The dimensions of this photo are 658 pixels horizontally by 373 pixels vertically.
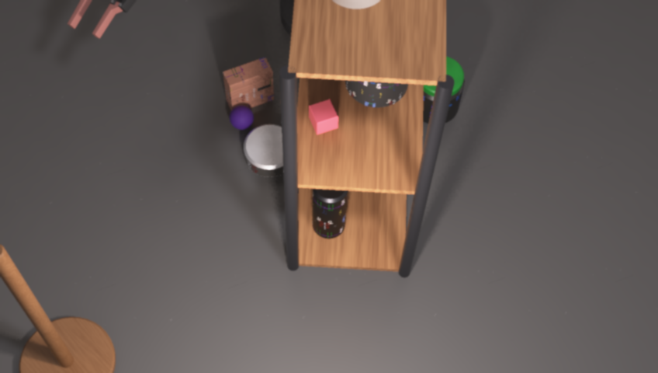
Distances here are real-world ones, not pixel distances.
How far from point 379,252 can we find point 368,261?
0.023 metres

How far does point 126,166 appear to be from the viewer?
168.5 centimetres

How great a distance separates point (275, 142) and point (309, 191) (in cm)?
9.8

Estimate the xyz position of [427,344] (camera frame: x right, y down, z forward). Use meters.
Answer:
(0.150, 0.239, 1.554)

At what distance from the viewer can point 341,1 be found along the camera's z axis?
1.169 meters

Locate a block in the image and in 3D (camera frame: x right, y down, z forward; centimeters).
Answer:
(323, 116), at (-0.8, -9.4, 138.1)

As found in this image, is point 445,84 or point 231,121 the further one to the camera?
point 231,121

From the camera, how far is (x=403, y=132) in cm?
140.8

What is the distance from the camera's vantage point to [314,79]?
1445 mm

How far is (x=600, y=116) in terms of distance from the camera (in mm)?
1748

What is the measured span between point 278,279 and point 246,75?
1.104 feet

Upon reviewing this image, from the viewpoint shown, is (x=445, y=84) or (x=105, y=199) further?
(x=105, y=199)

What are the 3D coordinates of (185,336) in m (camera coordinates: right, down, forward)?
(-0.217, 0.226, 1.552)

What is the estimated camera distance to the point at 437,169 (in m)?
1.694

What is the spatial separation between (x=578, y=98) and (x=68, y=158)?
868 millimetres

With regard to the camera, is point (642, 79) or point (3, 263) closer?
point (3, 263)

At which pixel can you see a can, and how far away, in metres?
[264,151], 1.664 metres

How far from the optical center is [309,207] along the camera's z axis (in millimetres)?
1647

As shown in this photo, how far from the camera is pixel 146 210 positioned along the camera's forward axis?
1649mm
